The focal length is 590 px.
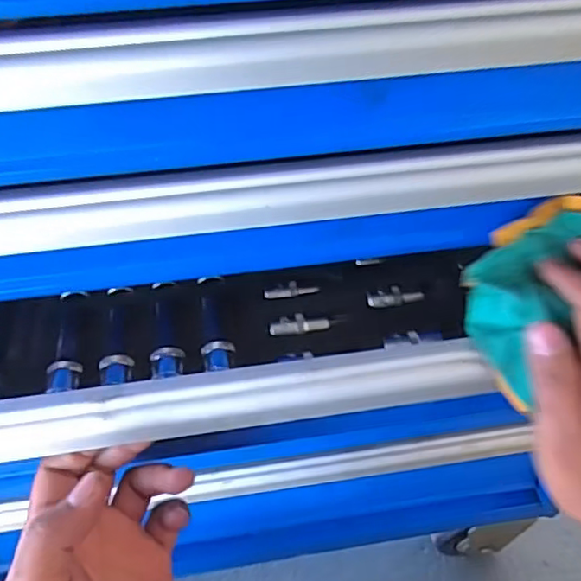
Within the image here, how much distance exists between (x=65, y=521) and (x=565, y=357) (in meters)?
0.253

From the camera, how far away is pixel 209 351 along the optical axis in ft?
1.215

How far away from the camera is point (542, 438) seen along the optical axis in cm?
29.8

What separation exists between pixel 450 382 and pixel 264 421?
0.343ft

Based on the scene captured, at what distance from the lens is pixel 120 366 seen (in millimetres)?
365

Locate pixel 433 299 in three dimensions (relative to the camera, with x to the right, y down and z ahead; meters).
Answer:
(0.096, 0.006, 0.396)

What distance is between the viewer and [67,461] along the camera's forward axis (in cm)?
31.9

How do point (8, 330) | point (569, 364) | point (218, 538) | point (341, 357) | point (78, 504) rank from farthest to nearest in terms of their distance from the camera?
1. point (218, 538)
2. point (8, 330)
3. point (341, 357)
4. point (569, 364)
5. point (78, 504)

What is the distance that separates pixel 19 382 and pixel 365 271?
0.238 metres

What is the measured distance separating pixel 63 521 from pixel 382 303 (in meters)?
0.233

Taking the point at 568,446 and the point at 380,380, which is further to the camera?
the point at 380,380

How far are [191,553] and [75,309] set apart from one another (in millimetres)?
360

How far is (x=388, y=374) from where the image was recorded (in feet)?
1.070

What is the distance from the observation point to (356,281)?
0.412 meters

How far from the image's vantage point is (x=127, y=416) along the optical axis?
0.310 meters

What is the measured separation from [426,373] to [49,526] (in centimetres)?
20.2

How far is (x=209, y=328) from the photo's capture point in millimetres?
385

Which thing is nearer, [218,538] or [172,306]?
[172,306]

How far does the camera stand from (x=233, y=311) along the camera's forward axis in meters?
0.395

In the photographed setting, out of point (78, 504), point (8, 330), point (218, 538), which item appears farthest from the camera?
point (218, 538)

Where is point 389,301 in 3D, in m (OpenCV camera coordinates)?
(0.067, 0.007, 0.398)

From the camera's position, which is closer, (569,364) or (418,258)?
(569,364)

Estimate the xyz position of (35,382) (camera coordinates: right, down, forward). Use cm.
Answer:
(-15.5, 5.6, 35.8)
